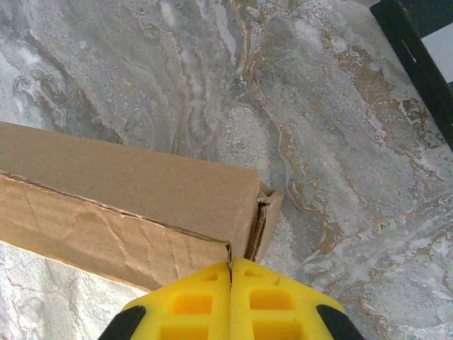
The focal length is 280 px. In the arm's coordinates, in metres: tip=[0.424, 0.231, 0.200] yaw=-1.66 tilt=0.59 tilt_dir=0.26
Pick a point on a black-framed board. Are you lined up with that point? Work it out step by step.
Black-framed board: pixel (425, 42)
Spot straight below the gripper: (270, 225)
Error right in the image ≈ 0.126 m
Error up in the image ≈ 0.142 m
Image right, in the arm's axes = (cos(yaw), sin(yaw)) = (cos(-1.66), sin(-1.66)) = (-0.089, -0.996)
Image up, in the arm's axes = (-sin(yaw), cos(yaw)) = (0.996, -0.089)
Move = error right · image right + error up · image up = 0.126 · (-0.089, -0.996) + 0.142 · (0.996, -0.089) = (0.130, -0.138) m
Goal = tip + move = (0.424, 0.231) + (0.130, -0.138) = (0.554, 0.093) m
Length of the move = √(0.130² + (-0.138)²) = 0.190 m
Lined up (within 0.02 m)? 0.190 ≥ 0.02, so no
